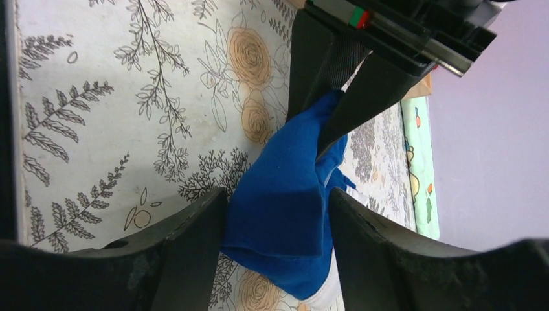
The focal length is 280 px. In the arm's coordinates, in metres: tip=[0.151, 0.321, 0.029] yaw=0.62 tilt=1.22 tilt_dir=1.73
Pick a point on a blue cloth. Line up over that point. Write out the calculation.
Blue cloth: pixel (277, 242)
Going straight down, the gripper lands at: (275, 193)
Gap right in the image ≈ -0.010 m
Gap up in the image ≈ -0.023 m
Image right, in the arm's axes = (cos(yaw), sin(yaw)) = (cos(0.62), sin(0.62)) = (0.814, 0.581)
Image up, in the arm's axes = (-sin(yaw), cos(yaw)) = (-0.581, 0.814)
Move = gap right × image right + gap up × image up = -0.010 × (0.814, 0.581) + (-0.023) × (-0.581, 0.814) = (0.005, -0.025) m
New position = tip + move = (0.151, 0.321) + (0.005, -0.025) = (0.156, 0.296) m
Length of the move = √(0.005² + (-0.025)²) = 0.025 m
Lined up before the move (within 0.02 m)? 0.025 ≥ 0.02, so no
